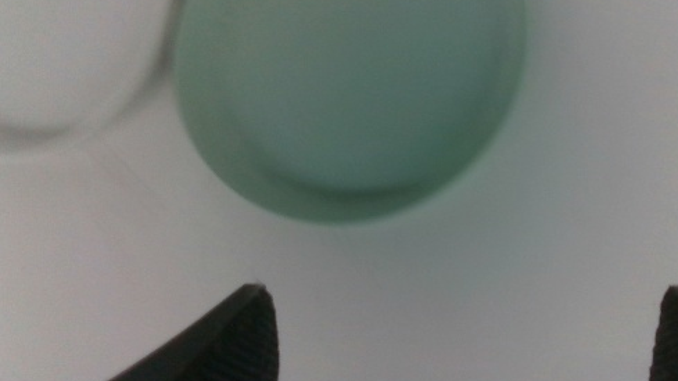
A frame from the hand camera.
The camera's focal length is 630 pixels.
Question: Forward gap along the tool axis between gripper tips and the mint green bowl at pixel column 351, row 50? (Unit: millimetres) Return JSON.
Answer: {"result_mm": 227}

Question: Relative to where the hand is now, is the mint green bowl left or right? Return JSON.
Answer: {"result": "left"}

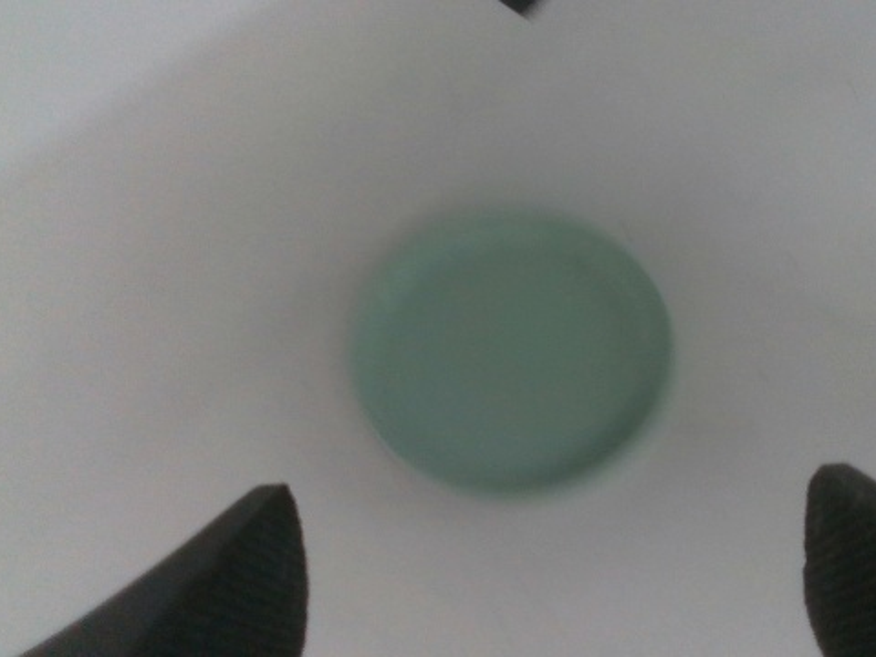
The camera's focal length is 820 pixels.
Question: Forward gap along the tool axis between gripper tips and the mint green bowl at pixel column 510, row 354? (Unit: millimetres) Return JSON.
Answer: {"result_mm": 350}

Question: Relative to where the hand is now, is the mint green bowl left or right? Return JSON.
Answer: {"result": "left"}

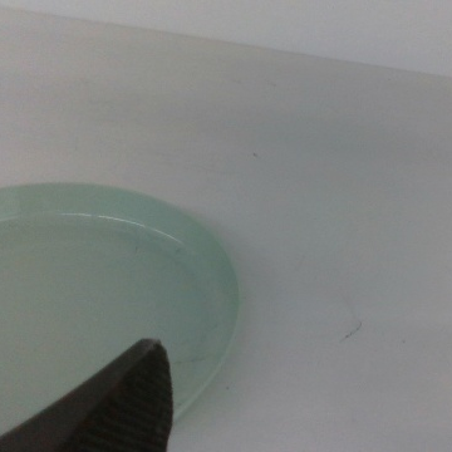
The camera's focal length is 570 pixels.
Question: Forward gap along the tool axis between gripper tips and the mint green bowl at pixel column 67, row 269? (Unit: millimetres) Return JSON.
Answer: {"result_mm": 178}

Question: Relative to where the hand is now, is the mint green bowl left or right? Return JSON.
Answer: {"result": "left"}

